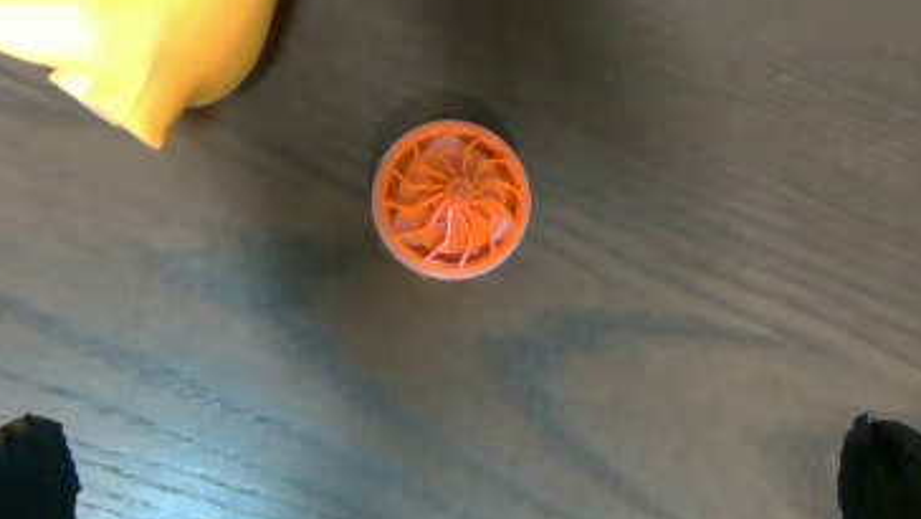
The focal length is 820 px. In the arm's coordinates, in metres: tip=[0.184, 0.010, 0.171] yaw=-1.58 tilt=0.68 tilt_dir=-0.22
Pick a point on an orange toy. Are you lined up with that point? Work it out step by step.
Orange toy: pixel (142, 18)
Going straight down, the gripper lands at: (354, 383)
Offset right in the picture ≈ -0.064 m
Offset up in the picture ≈ 0.100 m
Picture right, in the arm's axes = (cos(yaw), sin(yaw)) = (cos(-1.58), sin(-1.58)) = (-0.009, -1.000)
Picture up, in the arm's axes = (-sin(yaw), cos(yaw)) = (1.000, -0.009)
Move = offset right × picture right + offset up × picture up = -0.064 × (-0.009, -1.000) + 0.100 × (1.000, -0.009) = (0.101, 0.063) m
New position = tip + move = (0.184, 0.010) + (0.101, 0.063) = (0.285, 0.073) m
Distance to move = √(0.101² + 0.063²) = 0.119 m
Lined up (within 0.02 m)? 0.119 ≥ 0.02, so no
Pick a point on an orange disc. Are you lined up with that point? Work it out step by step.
Orange disc: pixel (451, 201)
Going straight down, the gripper lands at: (354, 383)
Offset right in the picture ≈ 0.027 m
Offset up in the picture ≈ 0.057 m
Picture right, in the arm's axes = (cos(yaw), sin(yaw)) = (cos(-1.58), sin(-1.58)) = (-0.009, -1.000)
Picture up, in the arm's axes = (-sin(yaw), cos(yaw)) = (1.000, -0.009)
Move = offset right × picture right + offset up × picture up = 0.027 × (-0.009, -1.000) + 0.057 × (1.000, -0.009) = (0.057, -0.028) m
New position = tip + move = (0.184, 0.010) + (0.057, -0.028) = (0.241, -0.018) m
Distance to move = √(0.057² + (-0.028)²) = 0.064 m
Lined up (within 0.02 m)? 0.064 ≥ 0.02, so no
